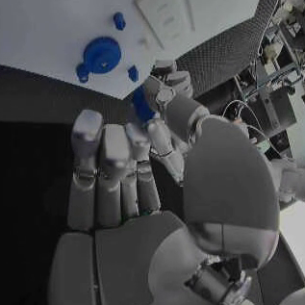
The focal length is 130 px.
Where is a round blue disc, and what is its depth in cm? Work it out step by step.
Location: (102, 56)
Opposite edges: (101, 36), (101, 73)
Span in the image = 73 - 36 = 37 px
Physical span ≈ 4.7 cm
Distance = focal length · physical span / span in the image = 130 · 4.7 / 37 = 16.5 cm
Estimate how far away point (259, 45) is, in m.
0.335
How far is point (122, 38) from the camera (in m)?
0.174
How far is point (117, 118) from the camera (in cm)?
45.2
